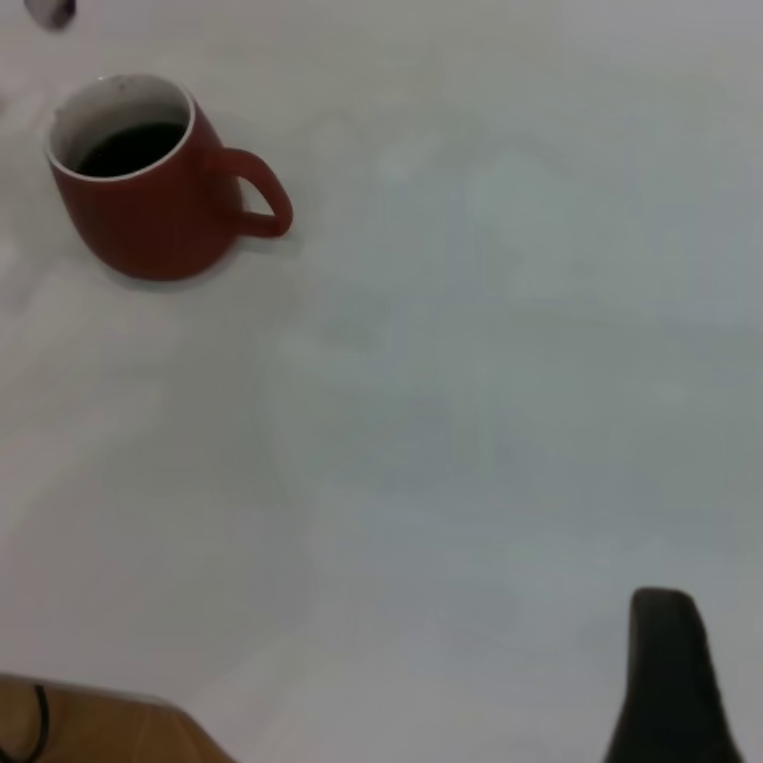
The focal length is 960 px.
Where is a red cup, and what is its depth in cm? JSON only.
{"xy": [164, 221], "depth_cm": 54.7}
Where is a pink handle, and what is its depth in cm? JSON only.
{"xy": [239, 162], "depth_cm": 54.3}
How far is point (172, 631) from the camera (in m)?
0.485
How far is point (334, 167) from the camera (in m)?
0.634
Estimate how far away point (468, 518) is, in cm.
51.2
